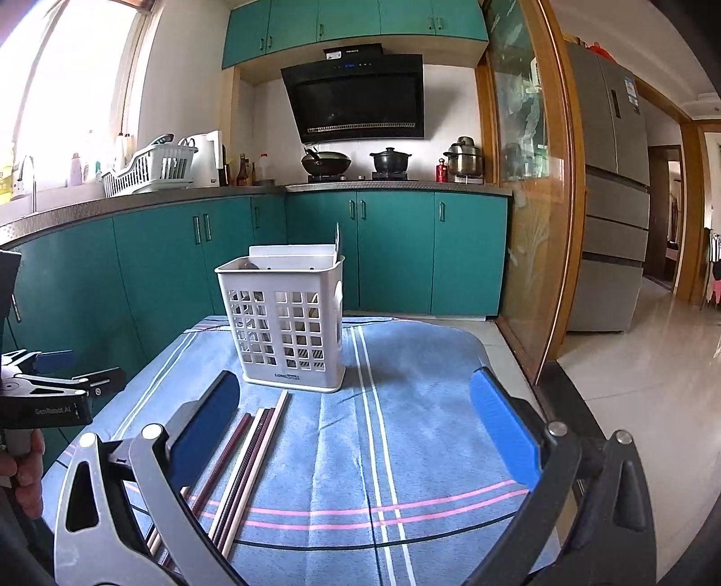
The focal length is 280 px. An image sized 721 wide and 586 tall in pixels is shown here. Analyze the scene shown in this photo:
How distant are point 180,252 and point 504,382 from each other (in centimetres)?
132.8

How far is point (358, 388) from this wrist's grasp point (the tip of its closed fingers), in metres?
0.217

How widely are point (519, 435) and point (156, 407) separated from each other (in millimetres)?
387

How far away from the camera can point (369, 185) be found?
1.383 metres

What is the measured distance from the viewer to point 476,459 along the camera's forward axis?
214mm

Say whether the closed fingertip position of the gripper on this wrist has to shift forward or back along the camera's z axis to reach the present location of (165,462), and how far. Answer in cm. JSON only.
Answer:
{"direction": "back", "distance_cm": 7.6}

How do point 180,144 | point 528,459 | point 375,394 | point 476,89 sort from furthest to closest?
point 476,89
point 180,144
point 375,394
point 528,459

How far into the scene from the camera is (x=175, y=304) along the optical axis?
0.747 meters

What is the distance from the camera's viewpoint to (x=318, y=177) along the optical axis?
1593mm

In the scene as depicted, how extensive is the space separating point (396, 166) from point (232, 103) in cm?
121.4

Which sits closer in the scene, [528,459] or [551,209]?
[528,459]

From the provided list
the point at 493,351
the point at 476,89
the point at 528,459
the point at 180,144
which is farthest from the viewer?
the point at 476,89

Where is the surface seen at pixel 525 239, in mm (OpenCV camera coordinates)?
(817, -257, 1149)

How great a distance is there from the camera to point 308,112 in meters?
1.603

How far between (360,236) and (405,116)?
919 mm

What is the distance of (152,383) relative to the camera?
31.3cm

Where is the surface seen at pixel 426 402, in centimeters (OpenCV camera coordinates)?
(8.1, 12.8, 29.9)

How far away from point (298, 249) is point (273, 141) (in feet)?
6.389

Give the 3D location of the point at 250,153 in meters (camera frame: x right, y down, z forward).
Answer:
(-0.818, -1.067, 1.835)

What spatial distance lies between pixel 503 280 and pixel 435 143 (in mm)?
1050

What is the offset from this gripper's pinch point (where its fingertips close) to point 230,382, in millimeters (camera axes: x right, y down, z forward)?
(-51, -1, -31)

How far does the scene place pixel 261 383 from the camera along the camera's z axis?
1.105 ft

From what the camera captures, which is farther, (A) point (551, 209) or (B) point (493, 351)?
(B) point (493, 351)

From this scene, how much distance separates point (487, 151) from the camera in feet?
5.222

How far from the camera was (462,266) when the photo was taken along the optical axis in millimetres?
1458

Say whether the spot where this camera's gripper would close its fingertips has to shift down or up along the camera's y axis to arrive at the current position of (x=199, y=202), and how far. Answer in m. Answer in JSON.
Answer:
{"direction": "up", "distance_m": 0.351}

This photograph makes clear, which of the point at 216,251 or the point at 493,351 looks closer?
the point at 216,251
